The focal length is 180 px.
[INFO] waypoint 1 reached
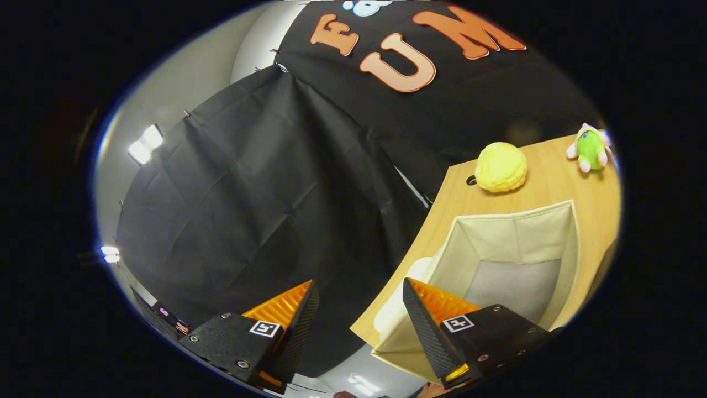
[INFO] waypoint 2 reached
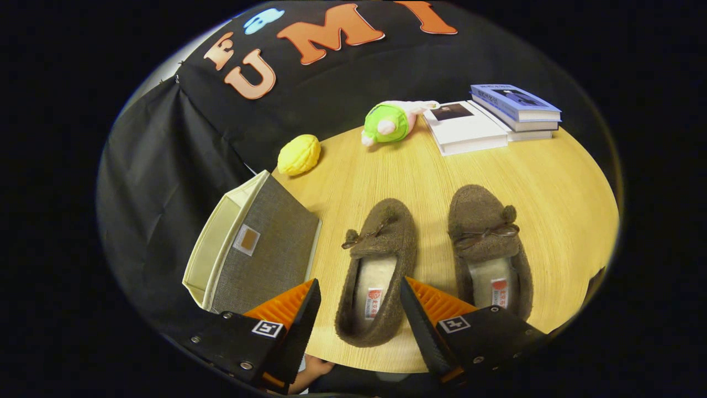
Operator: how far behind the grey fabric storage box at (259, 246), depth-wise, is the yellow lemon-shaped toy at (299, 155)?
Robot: 31.0 centimeters.
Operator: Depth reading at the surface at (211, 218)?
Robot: 29.8 centimeters.
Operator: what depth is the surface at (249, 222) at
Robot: 21.3 centimeters.
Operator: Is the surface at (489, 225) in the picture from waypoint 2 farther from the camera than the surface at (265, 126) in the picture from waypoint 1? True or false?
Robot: False.
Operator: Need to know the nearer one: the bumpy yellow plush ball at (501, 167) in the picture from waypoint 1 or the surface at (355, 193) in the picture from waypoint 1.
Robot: The bumpy yellow plush ball at (501, 167) in the picture from waypoint 1.
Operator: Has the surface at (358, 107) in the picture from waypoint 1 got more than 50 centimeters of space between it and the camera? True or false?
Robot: True.
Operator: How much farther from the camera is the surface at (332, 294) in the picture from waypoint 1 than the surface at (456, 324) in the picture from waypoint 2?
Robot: 71.1 centimeters.
